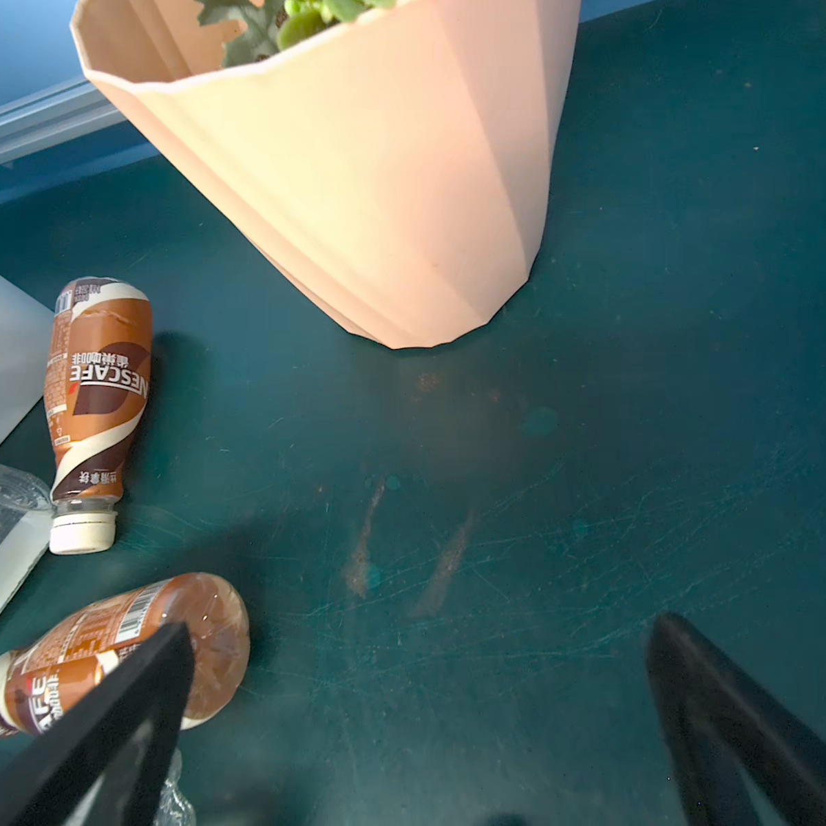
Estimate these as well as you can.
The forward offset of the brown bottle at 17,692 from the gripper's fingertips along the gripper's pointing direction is 6.7 cm.
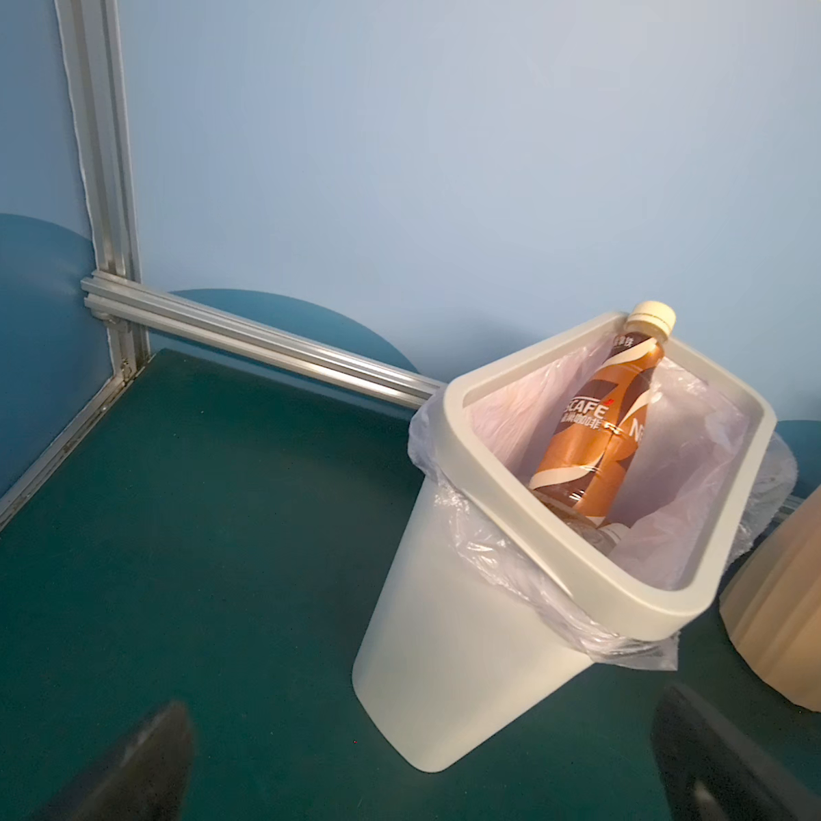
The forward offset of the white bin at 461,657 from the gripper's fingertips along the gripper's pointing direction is 11.7 cm.
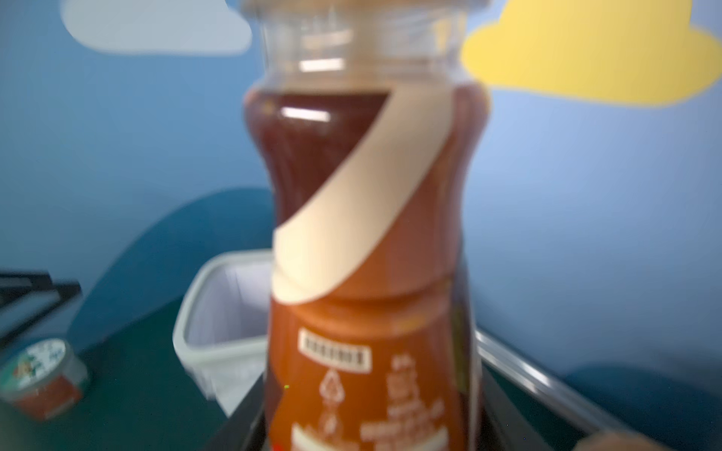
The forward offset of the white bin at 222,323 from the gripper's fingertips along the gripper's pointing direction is 18.1 cm.
